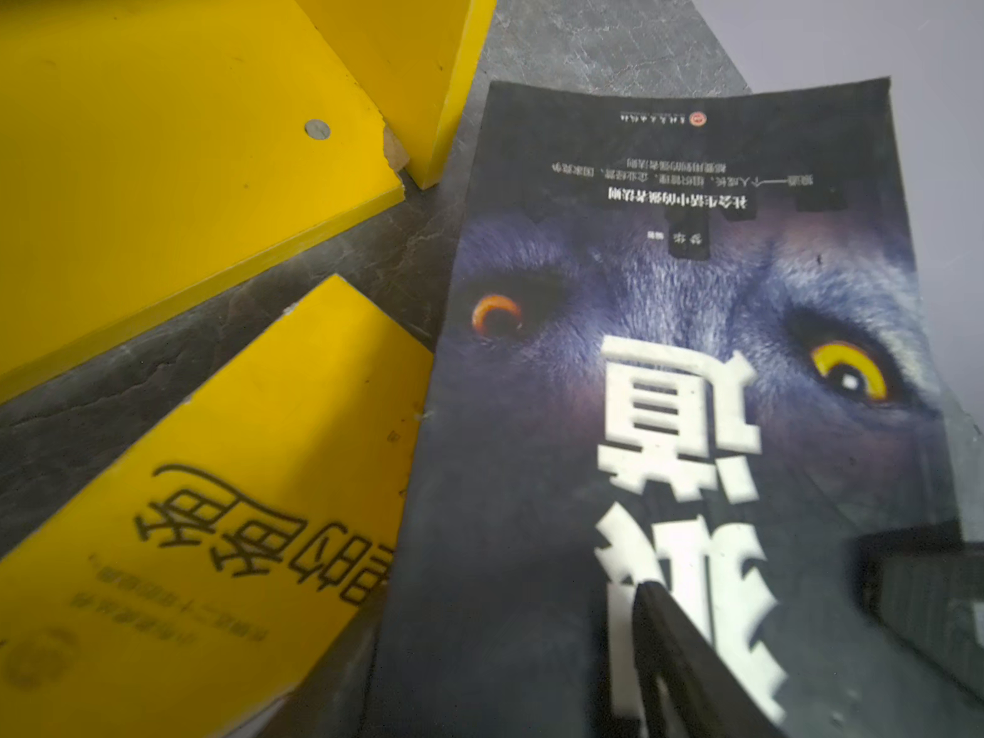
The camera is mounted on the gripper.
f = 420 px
Question: As seen in the frame, on which horizontal side of the black wolf-cover book @ (x=684, y=421) are the fingertips?
A. right
B. left
Answer: B

Question: The yellow book @ (x=170, y=604) stays where it is. Does the black wolf-cover book @ (x=684, y=421) need to be moved left or right to reach it?
A. right
B. left
Answer: B

Question: Gripper should back off from the black wolf-cover book @ (x=684, y=421). Down or up in the image?
A. down
B. up
Answer: A

Question: Judging by the image, which way, down or up, should the yellow book @ (x=170, y=604) go to reach the black wolf-cover book @ (x=684, y=421)?
A. down
B. up
Answer: B

